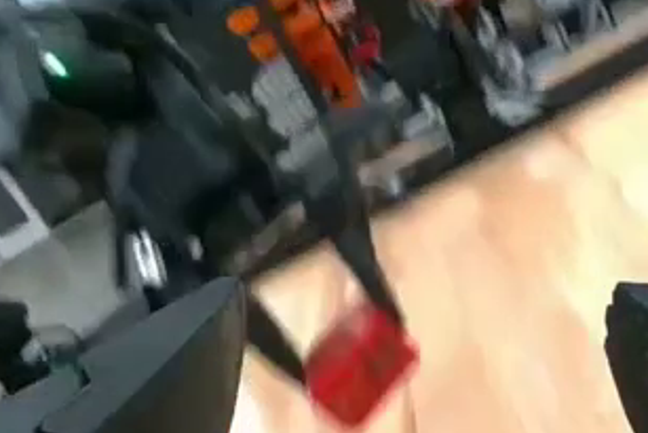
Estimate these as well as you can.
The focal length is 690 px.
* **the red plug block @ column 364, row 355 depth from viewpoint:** 11.4 inches
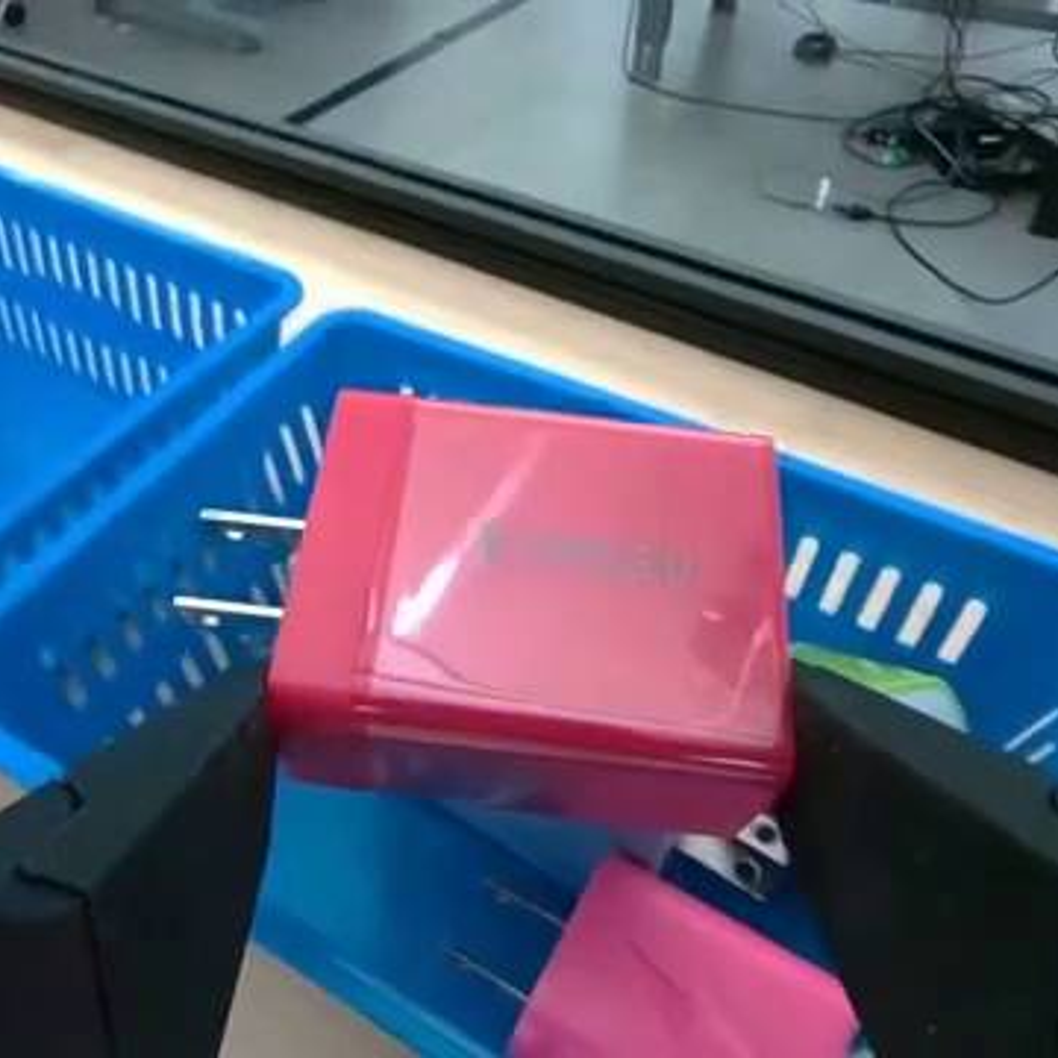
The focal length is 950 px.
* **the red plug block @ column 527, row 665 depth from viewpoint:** 3.7 inches
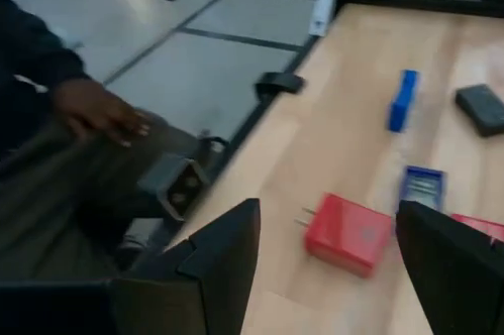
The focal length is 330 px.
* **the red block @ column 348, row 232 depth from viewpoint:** 9.5 inches
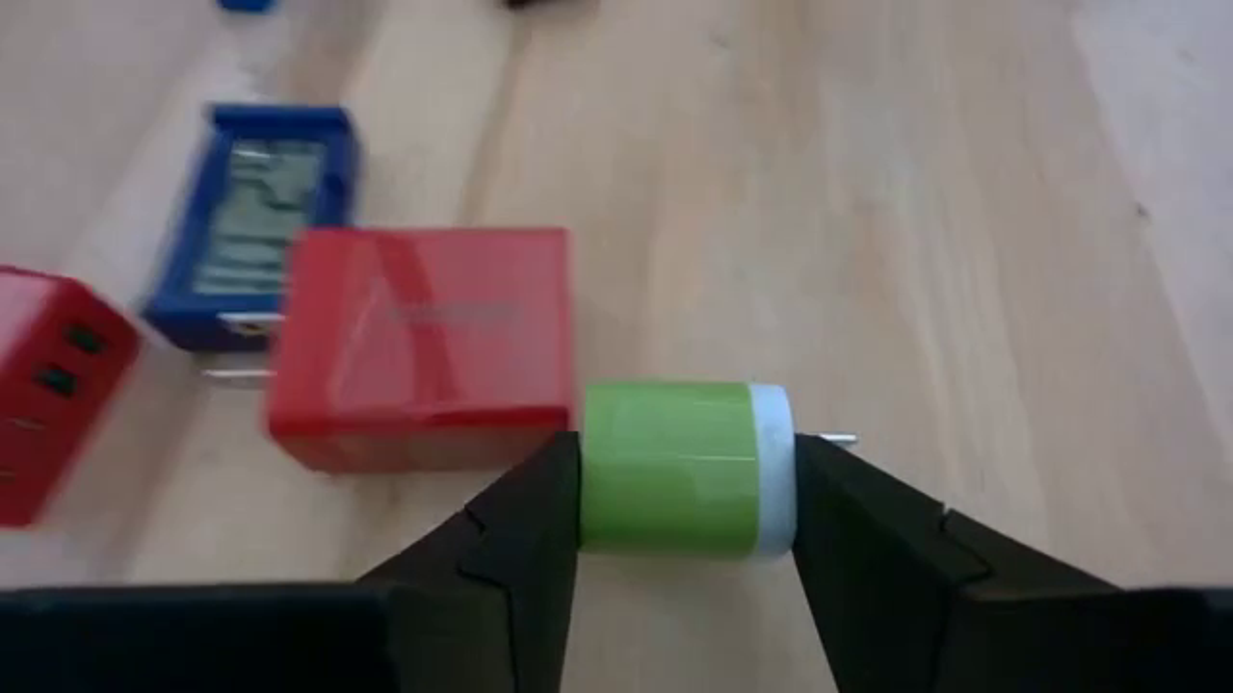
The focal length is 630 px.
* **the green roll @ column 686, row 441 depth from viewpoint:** 3.9 inches
